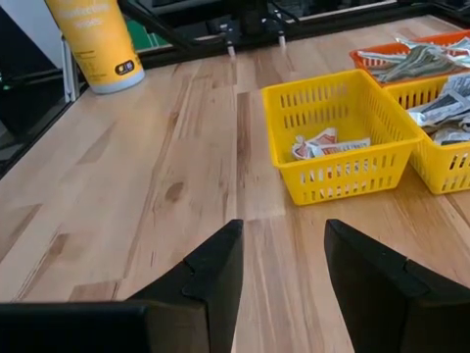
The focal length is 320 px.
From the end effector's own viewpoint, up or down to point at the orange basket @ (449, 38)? up
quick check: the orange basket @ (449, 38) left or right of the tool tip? right
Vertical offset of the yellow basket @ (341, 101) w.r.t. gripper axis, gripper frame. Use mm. 9 mm up
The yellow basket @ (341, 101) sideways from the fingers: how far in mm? 84 mm to the right
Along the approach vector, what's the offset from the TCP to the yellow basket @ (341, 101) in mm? 274 mm
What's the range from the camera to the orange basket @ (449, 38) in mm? 386 mm
